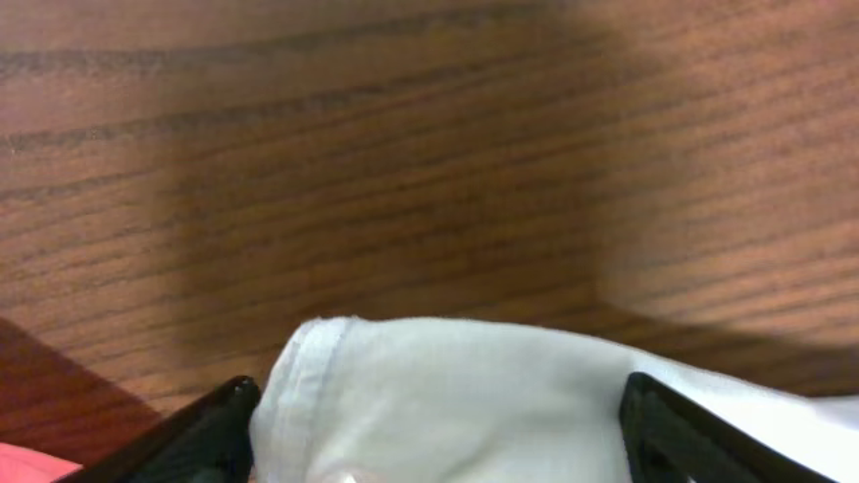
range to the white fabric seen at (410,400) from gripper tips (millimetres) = 5
